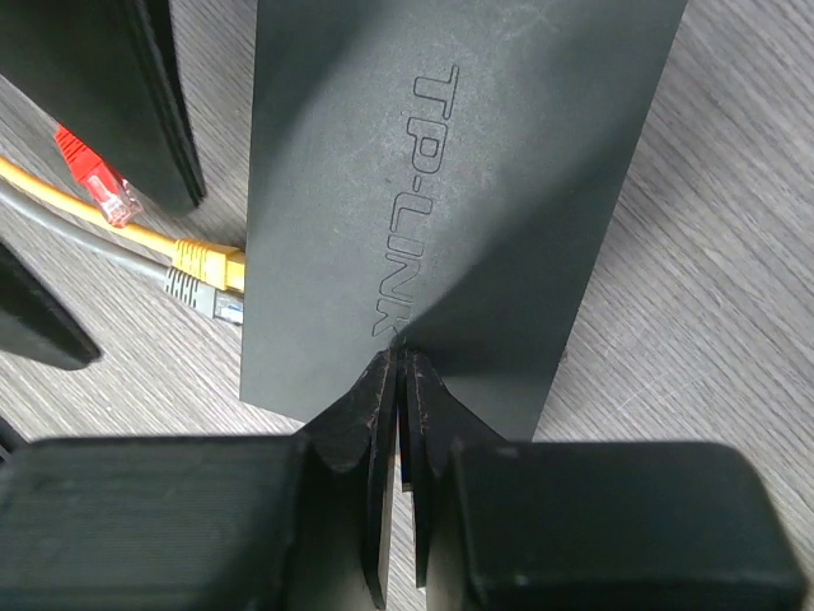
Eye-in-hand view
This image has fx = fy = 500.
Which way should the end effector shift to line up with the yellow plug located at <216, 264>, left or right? left
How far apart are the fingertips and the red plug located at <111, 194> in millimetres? 119 mm
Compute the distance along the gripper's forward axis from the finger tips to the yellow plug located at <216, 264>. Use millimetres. 35 mm
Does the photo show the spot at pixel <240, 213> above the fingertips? yes
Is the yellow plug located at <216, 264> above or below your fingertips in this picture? above
